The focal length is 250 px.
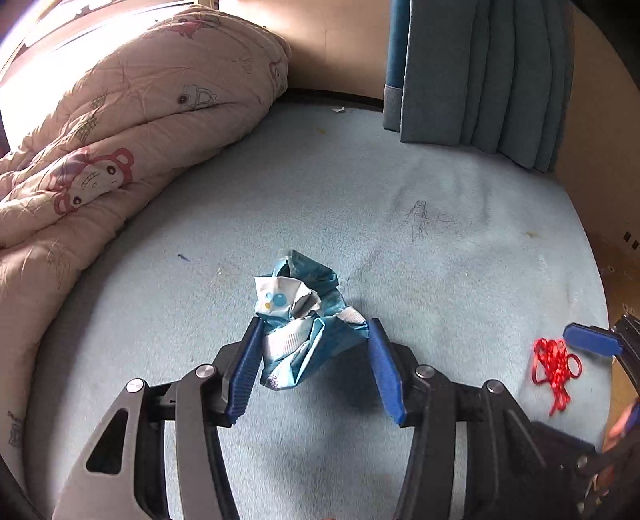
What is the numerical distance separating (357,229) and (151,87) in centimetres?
28.6

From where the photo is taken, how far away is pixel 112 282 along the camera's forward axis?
0.594 feet

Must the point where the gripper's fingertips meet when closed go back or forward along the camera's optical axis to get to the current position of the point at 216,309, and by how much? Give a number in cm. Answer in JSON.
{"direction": "forward", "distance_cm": 2.9}

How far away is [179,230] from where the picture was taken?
0.719 ft

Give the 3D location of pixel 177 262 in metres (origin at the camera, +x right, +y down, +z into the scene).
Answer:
(-0.122, -0.004, 0.191)

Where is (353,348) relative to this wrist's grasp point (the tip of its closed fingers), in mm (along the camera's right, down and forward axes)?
(21, 12, 6)

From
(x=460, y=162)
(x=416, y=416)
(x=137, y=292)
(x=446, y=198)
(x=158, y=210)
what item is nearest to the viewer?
(x=416, y=416)

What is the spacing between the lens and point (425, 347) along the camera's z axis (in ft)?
0.434

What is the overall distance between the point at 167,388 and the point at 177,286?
0.389 feet

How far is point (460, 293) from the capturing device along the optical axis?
0.153m

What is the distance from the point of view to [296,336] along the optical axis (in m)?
0.096

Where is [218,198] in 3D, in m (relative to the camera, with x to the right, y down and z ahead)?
(-0.109, -0.076, 0.249)

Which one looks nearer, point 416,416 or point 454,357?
point 416,416

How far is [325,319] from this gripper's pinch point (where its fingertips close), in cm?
3.9

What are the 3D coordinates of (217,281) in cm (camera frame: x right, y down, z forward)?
(-7.5, 1.0, 17.6)

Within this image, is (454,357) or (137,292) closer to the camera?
(454,357)

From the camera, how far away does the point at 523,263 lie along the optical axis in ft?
0.538

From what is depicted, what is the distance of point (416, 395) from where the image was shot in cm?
7.0

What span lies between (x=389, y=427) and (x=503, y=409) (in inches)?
2.71

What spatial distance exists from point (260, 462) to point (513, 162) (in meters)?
0.504

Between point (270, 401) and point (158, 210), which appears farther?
point (158, 210)

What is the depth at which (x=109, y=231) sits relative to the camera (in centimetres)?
20.6

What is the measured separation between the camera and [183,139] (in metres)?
0.239

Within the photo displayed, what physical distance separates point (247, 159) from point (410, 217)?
22.8cm

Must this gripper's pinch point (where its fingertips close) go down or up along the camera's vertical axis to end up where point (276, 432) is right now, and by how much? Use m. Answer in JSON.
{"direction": "down", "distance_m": 0.052}

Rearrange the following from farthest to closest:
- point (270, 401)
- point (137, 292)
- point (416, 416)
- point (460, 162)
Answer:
point (460, 162) > point (137, 292) > point (270, 401) > point (416, 416)
